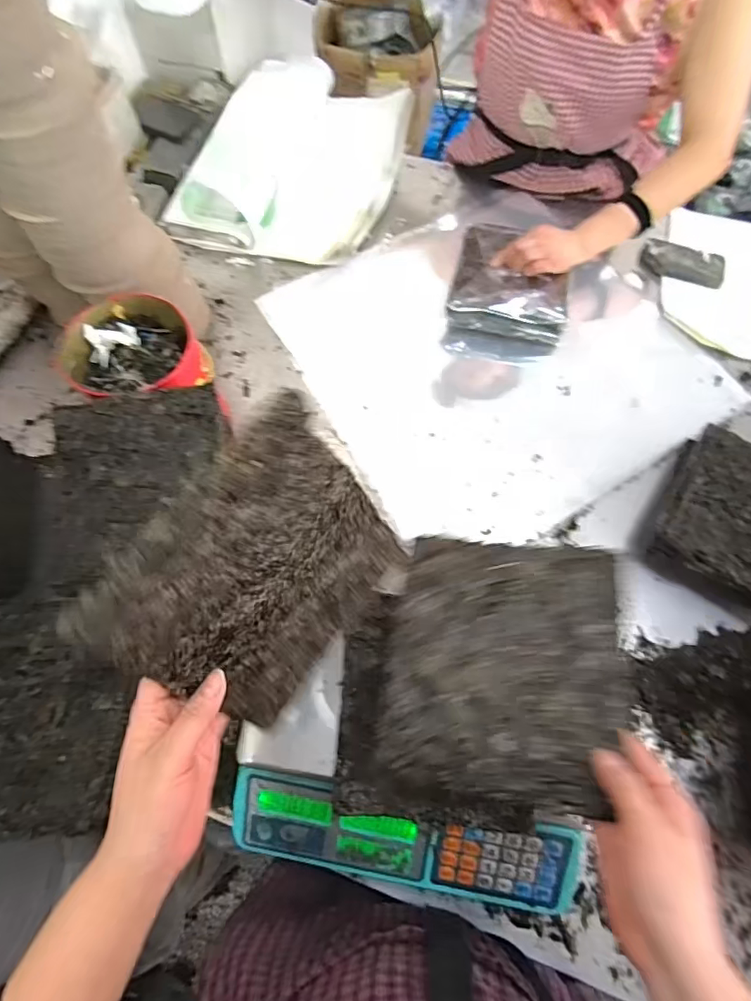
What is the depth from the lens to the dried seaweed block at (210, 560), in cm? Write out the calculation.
Edge pixels: (305, 399), (72, 644)
True span across the line of sight ≈ 23.2 cm
Apparent span = sqrt((305 - 72)^2 + (644 - 399)^2) = 338 px
Focal length ≈ 520 px
Distance = focal length * true span / apparent span = 520 * 23.2 / 338 = 35.7 cm
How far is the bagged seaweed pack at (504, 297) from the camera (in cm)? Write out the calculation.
Edge pixels: (504, 226), (504, 361)
True span across the line of sight ≈ 22.5 cm
Apparent span = 361 - 226 = 135 px
Distance = focal length * true span / apparent span = 520 * 22.5 / 135 = 86.7 cm
